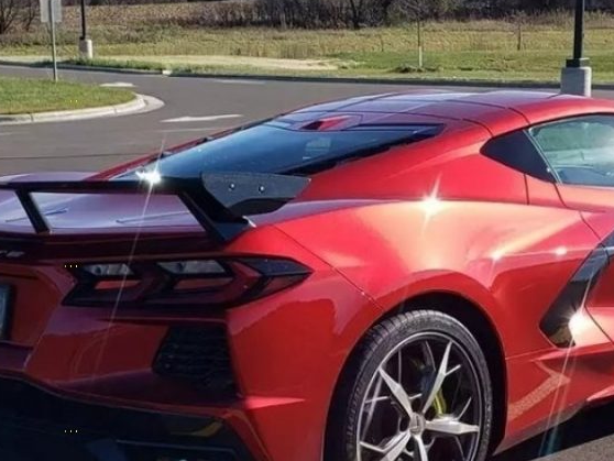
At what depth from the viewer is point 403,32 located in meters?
77.1

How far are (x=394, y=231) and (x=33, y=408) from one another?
127 centimetres

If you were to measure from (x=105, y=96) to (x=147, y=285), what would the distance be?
24.5m

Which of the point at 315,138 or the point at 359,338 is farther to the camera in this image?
the point at 315,138

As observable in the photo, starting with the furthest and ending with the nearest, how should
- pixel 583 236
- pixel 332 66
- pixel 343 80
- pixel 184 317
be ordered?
pixel 332 66
pixel 343 80
pixel 583 236
pixel 184 317

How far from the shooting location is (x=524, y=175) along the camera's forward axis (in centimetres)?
422

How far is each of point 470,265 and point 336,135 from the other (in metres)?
0.94

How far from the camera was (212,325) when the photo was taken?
10.6 ft

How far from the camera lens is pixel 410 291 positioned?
11.6 feet

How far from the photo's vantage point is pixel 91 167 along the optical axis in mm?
14762

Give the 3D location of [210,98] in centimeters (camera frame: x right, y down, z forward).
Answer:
(-252, -347, 2962)

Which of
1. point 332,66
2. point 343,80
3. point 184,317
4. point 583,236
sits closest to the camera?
point 184,317

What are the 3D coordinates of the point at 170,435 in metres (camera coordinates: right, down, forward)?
(-0.40, 0.59, 3.23)

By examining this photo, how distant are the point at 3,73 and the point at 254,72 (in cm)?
906

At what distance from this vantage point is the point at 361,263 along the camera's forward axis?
3465 mm

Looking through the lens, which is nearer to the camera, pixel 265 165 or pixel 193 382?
pixel 193 382

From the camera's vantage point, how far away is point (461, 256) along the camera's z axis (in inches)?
148

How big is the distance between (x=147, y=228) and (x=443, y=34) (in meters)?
70.4

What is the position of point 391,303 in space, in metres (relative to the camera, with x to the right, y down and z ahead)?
(0.27, 0.23, 3.49)

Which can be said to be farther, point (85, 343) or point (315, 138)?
point (315, 138)

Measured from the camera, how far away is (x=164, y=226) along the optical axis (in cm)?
344

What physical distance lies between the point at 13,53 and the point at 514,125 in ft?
187

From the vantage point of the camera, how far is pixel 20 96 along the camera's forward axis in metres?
26.2
